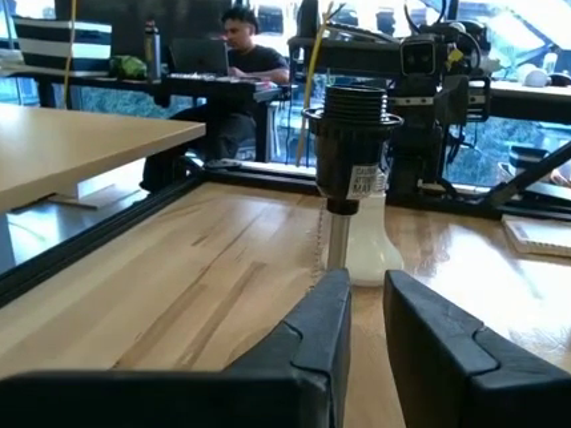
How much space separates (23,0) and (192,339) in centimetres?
430.7

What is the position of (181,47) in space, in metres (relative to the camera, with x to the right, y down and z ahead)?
(-0.573, -0.931, 2.441)

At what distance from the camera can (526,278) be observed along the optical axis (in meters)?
0.51

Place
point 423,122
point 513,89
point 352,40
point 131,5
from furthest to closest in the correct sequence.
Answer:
point 131,5 > point 352,40 > point 513,89 > point 423,122

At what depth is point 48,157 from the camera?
2.243ft

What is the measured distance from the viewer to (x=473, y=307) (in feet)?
1.45

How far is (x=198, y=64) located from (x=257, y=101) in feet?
1.62

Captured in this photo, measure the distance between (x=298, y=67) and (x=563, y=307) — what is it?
98.0cm

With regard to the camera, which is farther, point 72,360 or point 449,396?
point 72,360

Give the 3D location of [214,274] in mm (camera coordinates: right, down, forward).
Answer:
(-78, 68, 491)

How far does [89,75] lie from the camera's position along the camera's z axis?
2.39 metres

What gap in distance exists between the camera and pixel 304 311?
0.08m

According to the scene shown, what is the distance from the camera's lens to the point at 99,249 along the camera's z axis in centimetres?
53.7

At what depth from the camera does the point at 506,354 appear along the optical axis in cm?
6.1

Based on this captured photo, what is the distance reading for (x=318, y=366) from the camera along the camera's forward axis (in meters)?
0.06

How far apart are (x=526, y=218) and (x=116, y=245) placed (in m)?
0.61

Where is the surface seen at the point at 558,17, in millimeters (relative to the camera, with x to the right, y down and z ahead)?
(1921, -1384, 2868)

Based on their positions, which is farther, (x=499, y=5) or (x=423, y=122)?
(x=499, y=5)

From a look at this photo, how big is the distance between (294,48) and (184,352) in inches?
38.04

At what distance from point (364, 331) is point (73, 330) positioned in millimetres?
257

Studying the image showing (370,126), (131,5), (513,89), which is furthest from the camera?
(131,5)

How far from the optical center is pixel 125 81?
236.7 centimetres

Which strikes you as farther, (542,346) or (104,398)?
(542,346)
